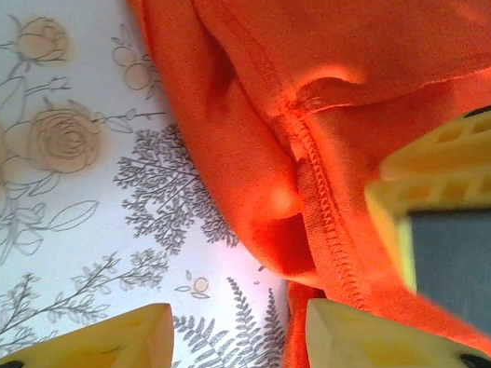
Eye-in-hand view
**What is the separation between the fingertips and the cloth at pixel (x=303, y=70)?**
4.5 inches

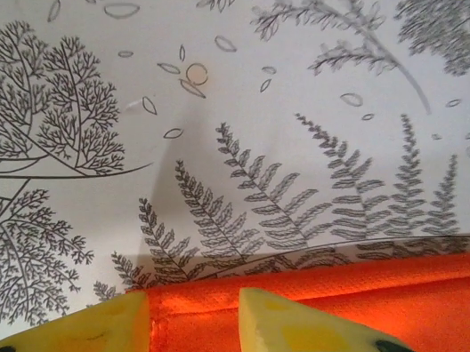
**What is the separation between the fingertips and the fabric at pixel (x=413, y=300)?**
3.8 inches

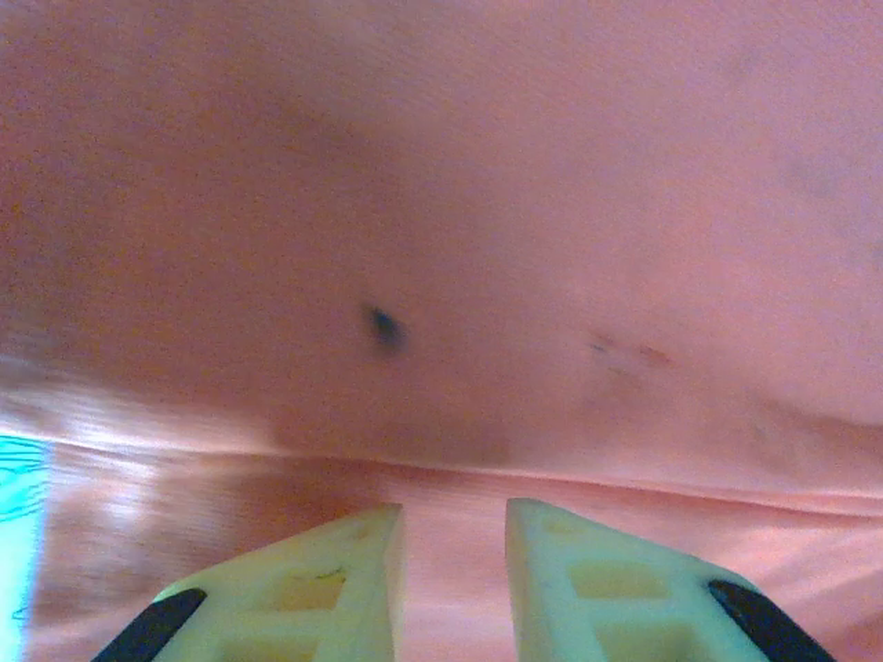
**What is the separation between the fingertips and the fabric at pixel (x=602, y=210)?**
2.7 inches

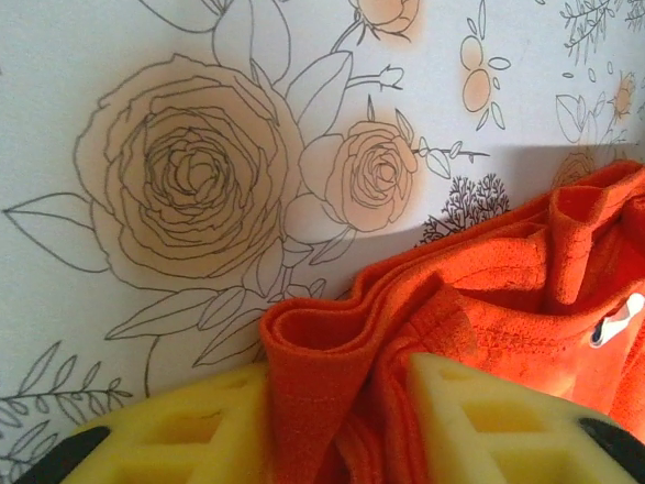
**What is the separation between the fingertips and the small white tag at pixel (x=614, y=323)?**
4.1 inches

